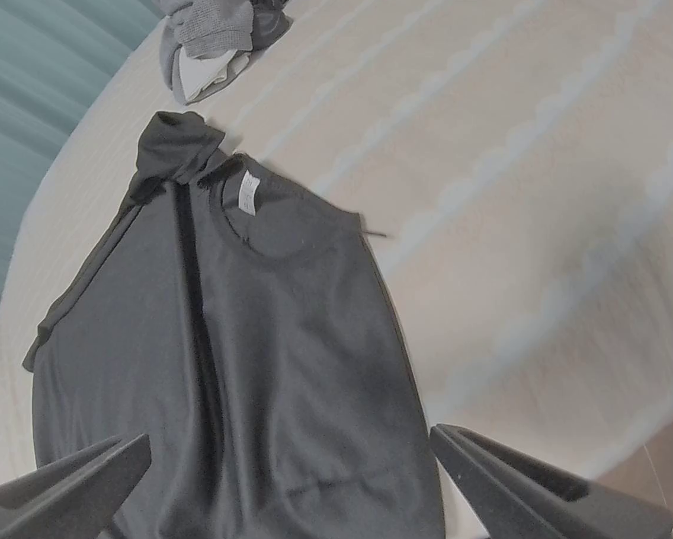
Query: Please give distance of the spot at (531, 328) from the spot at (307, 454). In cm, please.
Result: 12.9
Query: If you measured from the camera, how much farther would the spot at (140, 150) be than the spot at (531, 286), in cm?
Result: 9.8
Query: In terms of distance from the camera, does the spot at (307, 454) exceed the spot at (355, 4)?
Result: no
